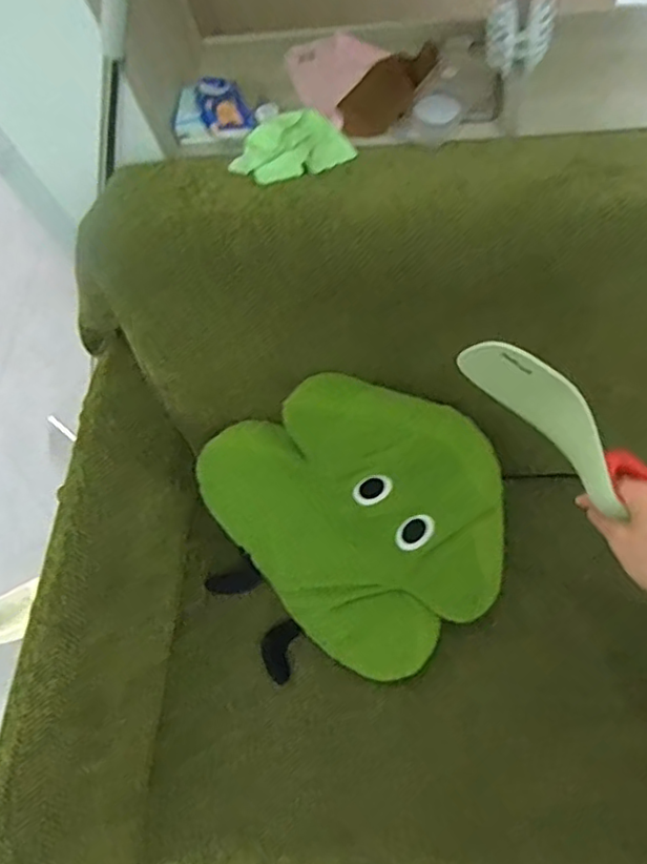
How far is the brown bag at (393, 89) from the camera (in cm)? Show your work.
Opposite edges: (435, 44), (345, 134)
Actual size ≈ 15.5 cm
Size in the image = sqrt((435 - 345)^2 + (134 - 44)^2) = 127 px
Focal length ≈ 650 px
Depth = focal length * actual size / size in the image = 650 * 15.5 / 127 = 79.3 cm
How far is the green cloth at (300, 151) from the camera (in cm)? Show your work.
Opposite edges: (228, 170), (352, 144)
Actual size ≈ 15.0 cm
Size in the image = sqrt((352 - 228)^2 + (170 - 144)^2) = 127 px
Depth = focal length * actual size / size in the image = 650 * 15.0 / 127 = 76.8 cm
